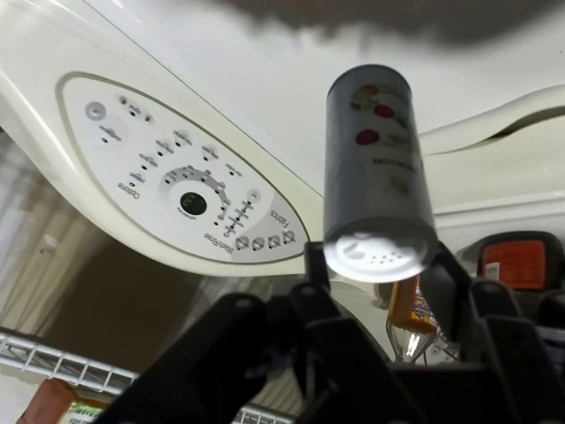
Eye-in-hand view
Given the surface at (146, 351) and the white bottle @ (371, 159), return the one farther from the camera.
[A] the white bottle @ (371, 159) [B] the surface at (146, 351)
B
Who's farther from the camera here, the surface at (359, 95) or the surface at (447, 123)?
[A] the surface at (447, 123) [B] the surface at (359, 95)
A
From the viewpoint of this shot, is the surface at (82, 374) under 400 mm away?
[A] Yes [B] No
B
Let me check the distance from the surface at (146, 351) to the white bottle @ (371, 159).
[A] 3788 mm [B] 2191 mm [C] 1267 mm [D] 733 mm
D
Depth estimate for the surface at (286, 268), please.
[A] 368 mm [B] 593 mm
B
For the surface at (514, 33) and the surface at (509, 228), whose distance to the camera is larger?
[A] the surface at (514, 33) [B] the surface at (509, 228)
B
